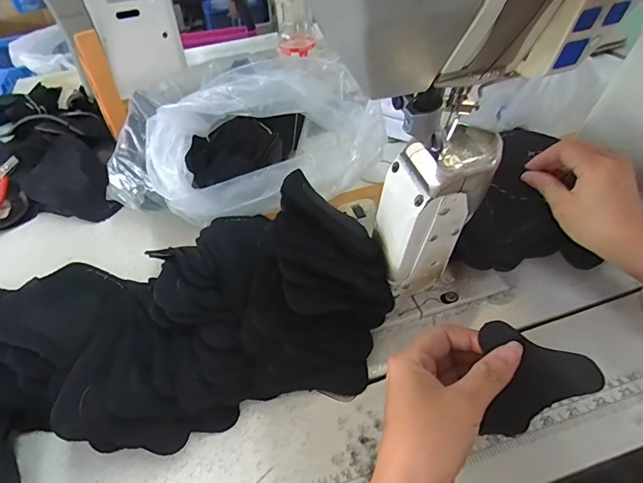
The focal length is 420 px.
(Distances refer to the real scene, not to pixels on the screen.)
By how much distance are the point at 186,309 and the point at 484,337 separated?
0.757ft

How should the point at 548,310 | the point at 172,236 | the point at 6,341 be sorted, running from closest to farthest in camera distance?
the point at 6,341 → the point at 548,310 → the point at 172,236

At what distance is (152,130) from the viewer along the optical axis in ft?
1.428

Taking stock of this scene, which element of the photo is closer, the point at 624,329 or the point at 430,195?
the point at 430,195

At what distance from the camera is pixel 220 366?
33.9cm

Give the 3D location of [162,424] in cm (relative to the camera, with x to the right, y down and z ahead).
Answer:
(-12.8, 14.7, 32.4)

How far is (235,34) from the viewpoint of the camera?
1203 mm

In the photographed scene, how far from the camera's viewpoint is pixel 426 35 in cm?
19.7

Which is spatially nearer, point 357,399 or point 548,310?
point 357,399

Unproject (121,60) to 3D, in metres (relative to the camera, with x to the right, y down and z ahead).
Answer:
(-0.373, -0.337, 0.743)

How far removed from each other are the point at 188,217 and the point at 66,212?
225 millimetres

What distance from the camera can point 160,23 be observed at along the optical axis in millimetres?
734

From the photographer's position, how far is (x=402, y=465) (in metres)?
0.238

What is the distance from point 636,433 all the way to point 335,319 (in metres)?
0.257

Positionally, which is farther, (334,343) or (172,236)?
(172,236)

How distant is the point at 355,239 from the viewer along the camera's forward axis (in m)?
0.383

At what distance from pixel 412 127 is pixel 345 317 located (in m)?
0.175

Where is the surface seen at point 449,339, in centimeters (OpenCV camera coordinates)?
(8.6, 6.7, 29.2)

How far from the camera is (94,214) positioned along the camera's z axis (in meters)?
0.558

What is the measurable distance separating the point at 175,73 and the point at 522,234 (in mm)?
670

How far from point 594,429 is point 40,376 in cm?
45.6

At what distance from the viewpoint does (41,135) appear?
0.600 metres

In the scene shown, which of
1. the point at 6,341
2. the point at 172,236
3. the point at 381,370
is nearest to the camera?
the point at 6,341
